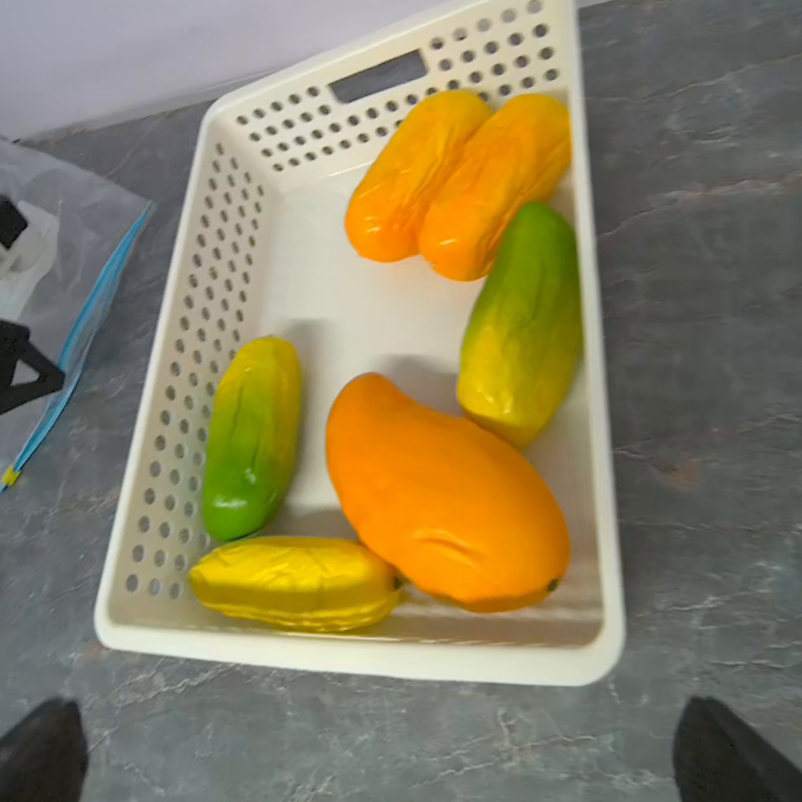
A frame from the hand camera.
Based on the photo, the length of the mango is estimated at 13.5 centimeters.
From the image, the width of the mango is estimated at 7.2 centimeters.
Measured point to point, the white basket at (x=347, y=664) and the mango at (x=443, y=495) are 7.7 centimeters apart.
